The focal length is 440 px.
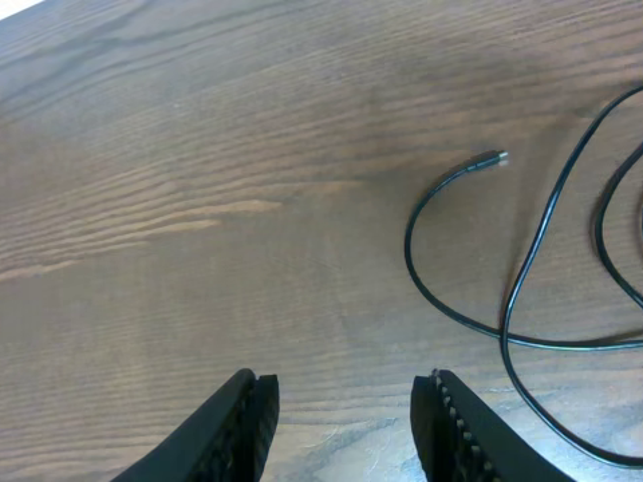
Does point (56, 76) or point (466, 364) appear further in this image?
point (56, 76)

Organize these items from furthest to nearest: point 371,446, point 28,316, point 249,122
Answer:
point 28,316
point 249,122
point 371,446

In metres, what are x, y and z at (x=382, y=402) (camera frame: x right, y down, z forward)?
(0.044, 0.117, 0.312)

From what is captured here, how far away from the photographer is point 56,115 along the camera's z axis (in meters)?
0.498

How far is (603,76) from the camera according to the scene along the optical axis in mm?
314

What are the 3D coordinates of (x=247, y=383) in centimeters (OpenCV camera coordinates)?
(-1.5, 3.0, 9.1)

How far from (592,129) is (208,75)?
1.145 feet

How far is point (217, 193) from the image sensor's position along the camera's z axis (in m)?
0.402

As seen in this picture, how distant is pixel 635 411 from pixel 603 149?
0.179 metres

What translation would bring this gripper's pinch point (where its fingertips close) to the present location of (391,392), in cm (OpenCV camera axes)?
(4.7, 7.6, 21.7)

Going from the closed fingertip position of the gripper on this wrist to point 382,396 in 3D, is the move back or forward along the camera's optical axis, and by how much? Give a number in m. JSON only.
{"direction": "forward", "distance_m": 0.218}

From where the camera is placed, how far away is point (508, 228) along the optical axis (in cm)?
31.1

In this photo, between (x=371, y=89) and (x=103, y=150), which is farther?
(x=103, y=150)

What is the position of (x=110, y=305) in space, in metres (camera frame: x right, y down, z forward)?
(-0.195, 0.060, 0.411)

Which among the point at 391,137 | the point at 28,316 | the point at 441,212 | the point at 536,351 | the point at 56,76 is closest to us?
the point at 536,351

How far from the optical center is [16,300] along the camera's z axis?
1.480ft

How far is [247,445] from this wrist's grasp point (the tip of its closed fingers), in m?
0.022

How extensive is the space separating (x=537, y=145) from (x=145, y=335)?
1.185 ft

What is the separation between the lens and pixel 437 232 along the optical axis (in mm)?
328

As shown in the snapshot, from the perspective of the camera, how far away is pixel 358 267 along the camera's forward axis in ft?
1.122

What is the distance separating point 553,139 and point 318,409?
10.55 inches

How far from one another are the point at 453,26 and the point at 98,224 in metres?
0.380

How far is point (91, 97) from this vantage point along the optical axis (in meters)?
0.487

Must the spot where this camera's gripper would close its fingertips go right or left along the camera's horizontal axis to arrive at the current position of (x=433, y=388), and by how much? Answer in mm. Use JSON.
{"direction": "right", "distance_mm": 20}

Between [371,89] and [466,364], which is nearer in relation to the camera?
[466,364]

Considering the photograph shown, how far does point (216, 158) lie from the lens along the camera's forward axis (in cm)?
41.2

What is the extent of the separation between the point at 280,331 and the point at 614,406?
237 mm
